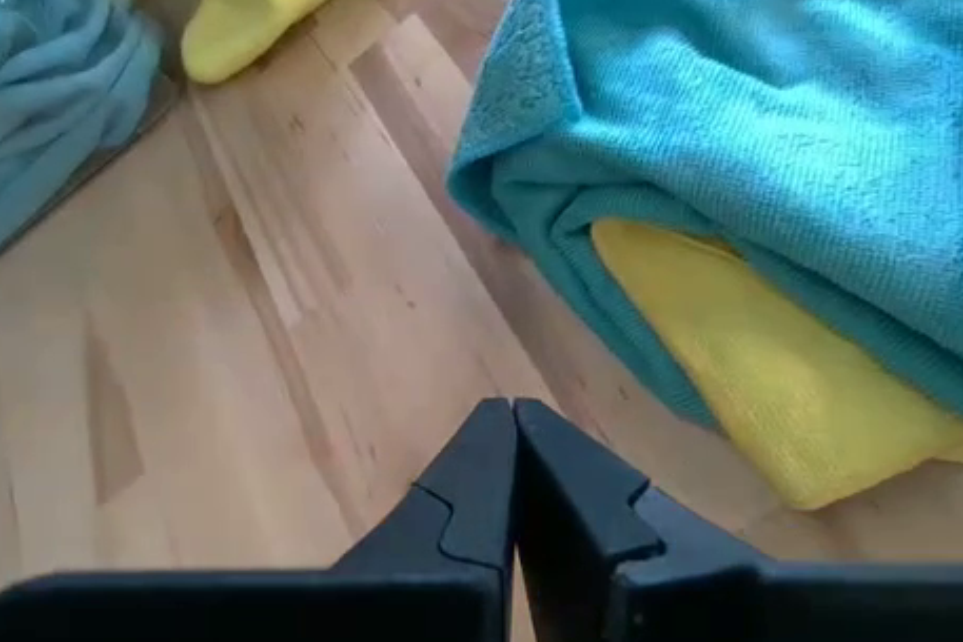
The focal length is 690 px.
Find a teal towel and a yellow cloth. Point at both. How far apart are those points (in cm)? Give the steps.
Teal towel: pixel (816, 116), depth ≈ 21.1 cm
Yellow cloth: pixel (827, 422), depth ≈ 19.4 cm
Offset across the image ≈ 9.2 cm
Depth offset = 21.1 - 19.4 = 1.7 cm
Distance = √(offset across the image² + depth offset²) = √(9.2² + 1.7²) = 9.4 cm
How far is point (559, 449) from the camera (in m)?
0.09
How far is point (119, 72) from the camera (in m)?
0.38
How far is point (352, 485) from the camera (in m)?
0.27
